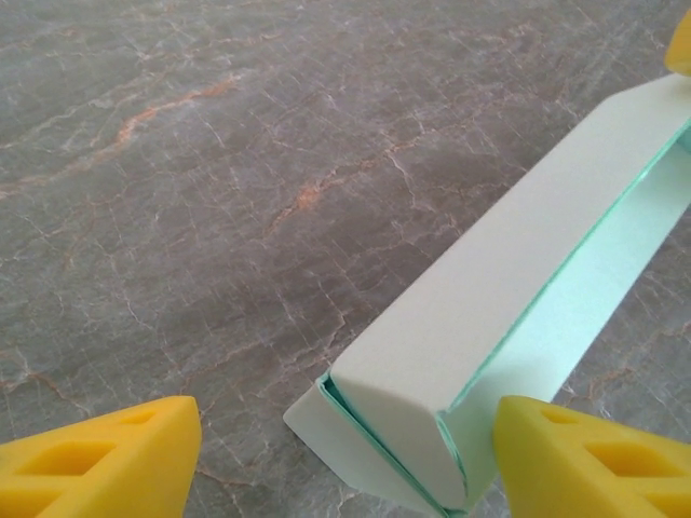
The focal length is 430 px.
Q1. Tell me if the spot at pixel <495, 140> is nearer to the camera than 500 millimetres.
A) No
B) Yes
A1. B

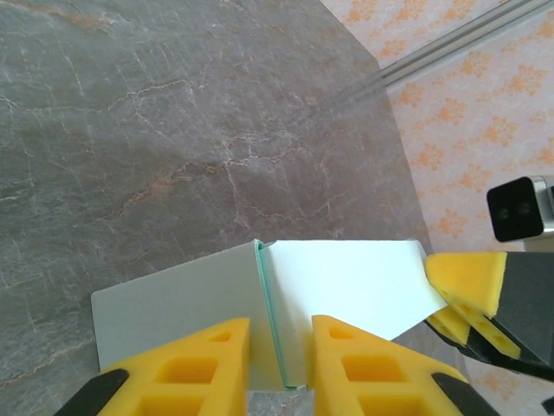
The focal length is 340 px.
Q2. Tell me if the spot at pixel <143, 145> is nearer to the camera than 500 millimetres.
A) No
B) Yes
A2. B

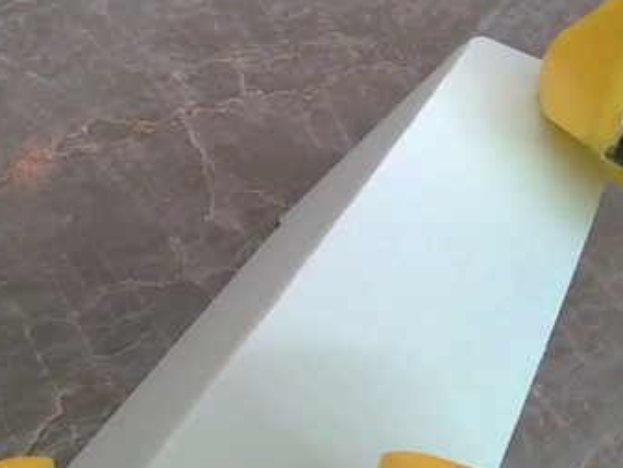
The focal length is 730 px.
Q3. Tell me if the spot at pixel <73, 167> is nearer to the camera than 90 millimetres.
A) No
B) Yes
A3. A

